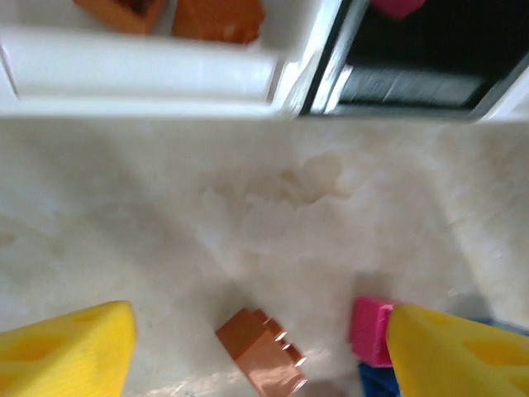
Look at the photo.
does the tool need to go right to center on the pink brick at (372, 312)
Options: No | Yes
Yes

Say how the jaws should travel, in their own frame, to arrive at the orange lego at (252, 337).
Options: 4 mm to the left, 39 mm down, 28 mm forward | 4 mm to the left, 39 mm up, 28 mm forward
4 mm to the left, 39 mm down, 28 mm forward

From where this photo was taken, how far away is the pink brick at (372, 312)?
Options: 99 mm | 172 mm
172 mm

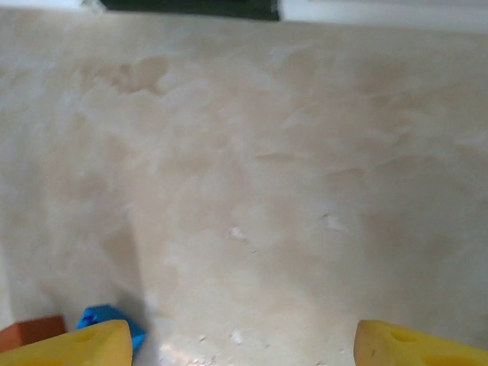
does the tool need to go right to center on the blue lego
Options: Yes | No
No

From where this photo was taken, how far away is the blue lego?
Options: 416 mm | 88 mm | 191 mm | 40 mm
191 mm

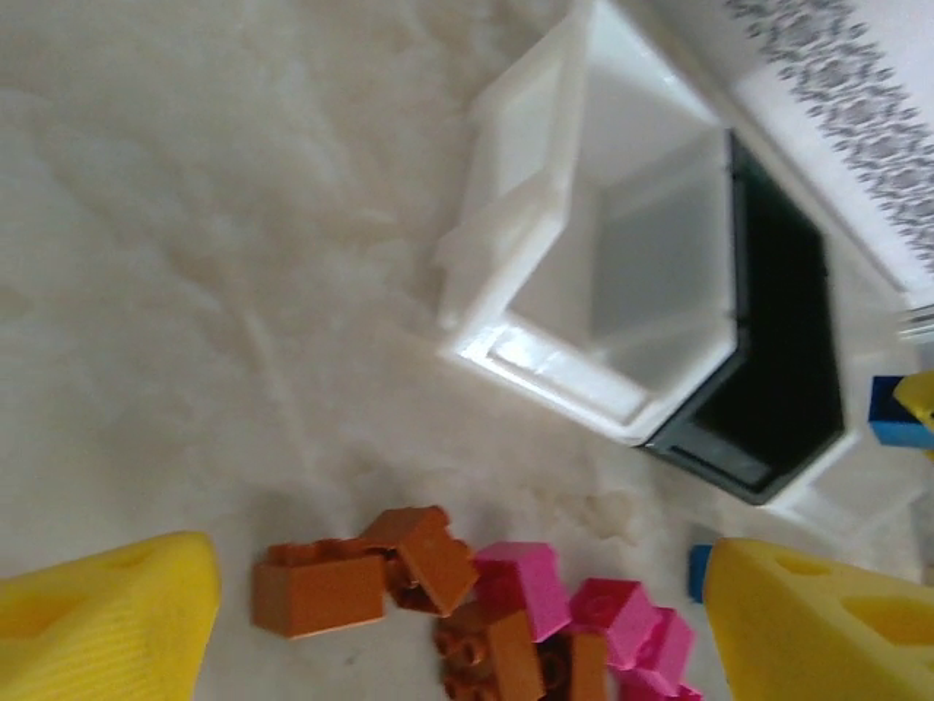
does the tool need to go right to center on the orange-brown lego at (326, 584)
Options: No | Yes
No

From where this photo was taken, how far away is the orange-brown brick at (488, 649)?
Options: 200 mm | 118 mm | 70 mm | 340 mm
200 mm

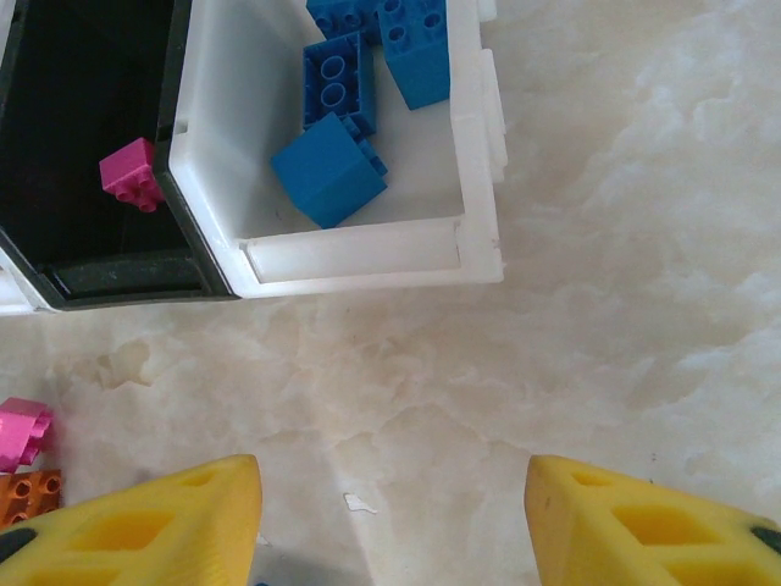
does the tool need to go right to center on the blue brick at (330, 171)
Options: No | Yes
No

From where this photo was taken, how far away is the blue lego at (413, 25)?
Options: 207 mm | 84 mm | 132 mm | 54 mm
207 mm

